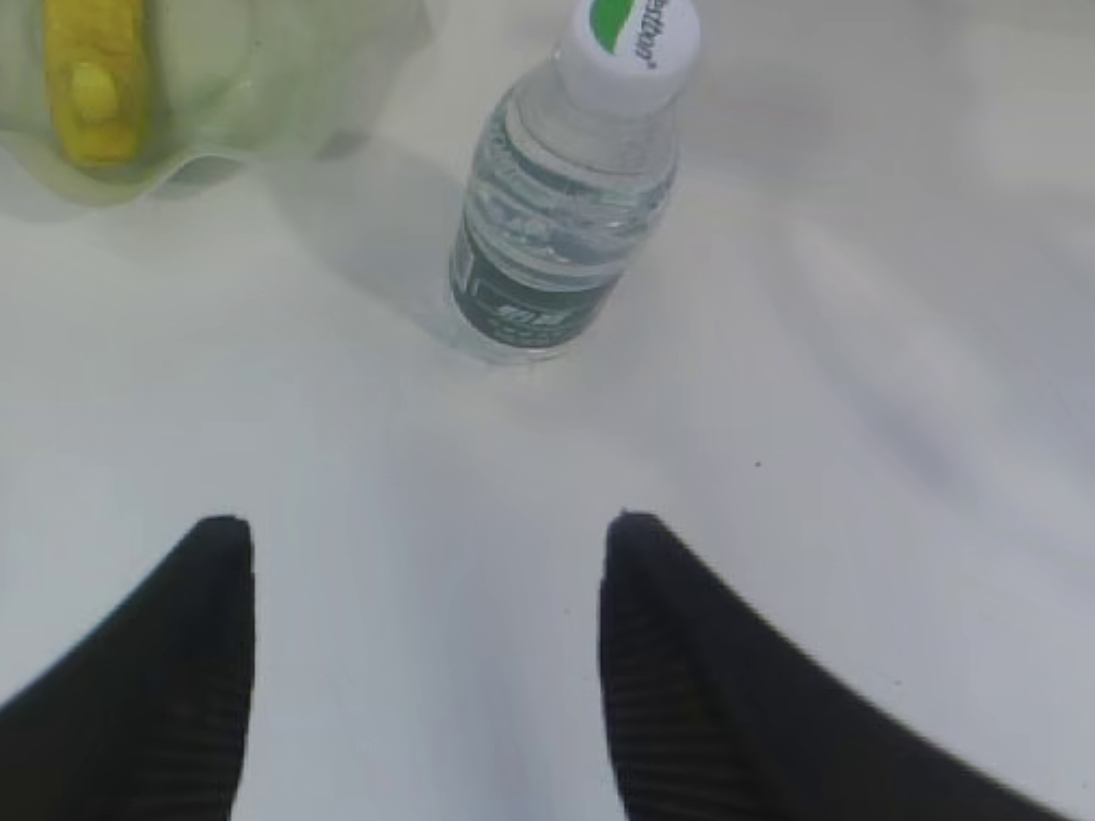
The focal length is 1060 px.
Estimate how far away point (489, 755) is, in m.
0.353
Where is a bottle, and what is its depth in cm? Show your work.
Position in the image: (569, 186)
Edges: (480, 144), (668, 191)
Size in pixels = sqrt((668 - 480)^2 + (191 - 144)^2) = 194 px
Real size: about 5.5 cm
Distance = focal length * real size / size in pixels = 1060 * 5.5 / 194 = 30.1 cm
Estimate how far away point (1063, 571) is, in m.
0.390
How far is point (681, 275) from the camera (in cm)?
42.4
